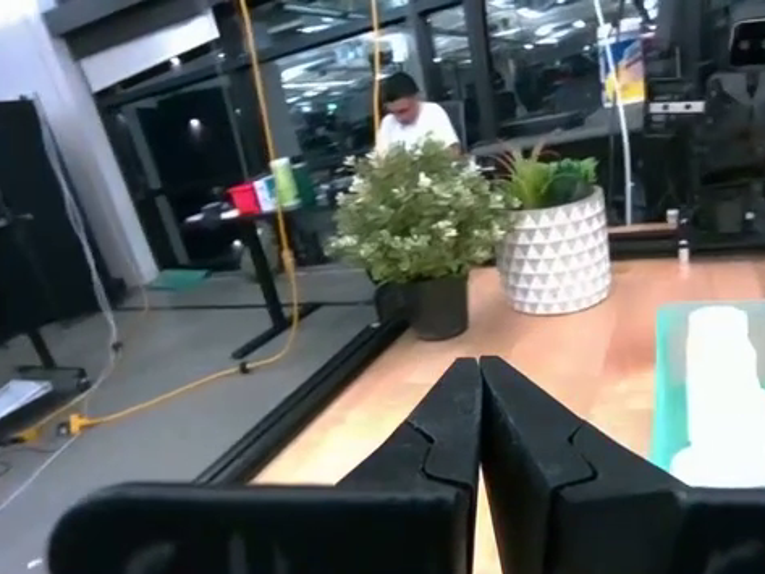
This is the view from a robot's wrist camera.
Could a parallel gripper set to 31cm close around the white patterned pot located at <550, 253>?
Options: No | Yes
Yes
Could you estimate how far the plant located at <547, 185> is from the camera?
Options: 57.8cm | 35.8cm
57.8cm
